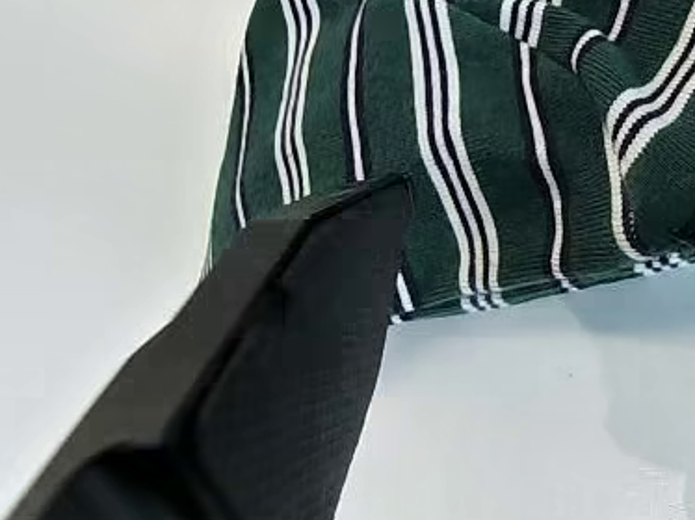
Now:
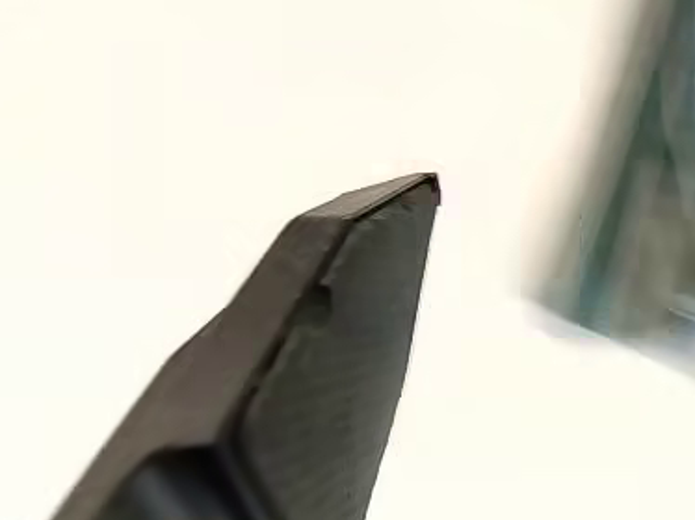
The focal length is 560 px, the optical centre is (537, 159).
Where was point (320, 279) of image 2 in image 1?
on the gripper
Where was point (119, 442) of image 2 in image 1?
on the gripper
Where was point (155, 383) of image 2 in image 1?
on the gripper
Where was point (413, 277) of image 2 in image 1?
on the gripper
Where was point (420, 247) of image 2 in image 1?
on the gripper
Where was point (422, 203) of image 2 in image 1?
on the gripper
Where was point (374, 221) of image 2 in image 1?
on the gripper
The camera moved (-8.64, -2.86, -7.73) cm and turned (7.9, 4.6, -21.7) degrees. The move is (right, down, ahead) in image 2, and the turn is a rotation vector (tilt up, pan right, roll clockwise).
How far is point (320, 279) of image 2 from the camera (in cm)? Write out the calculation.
In image 1: it moves with the camera, so can't triangulate
Depth ≈ 6.4 cm
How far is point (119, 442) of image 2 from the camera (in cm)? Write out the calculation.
In image 1: it moves with the camera, so can't triangulate
Depth ≈ 5.3 cm
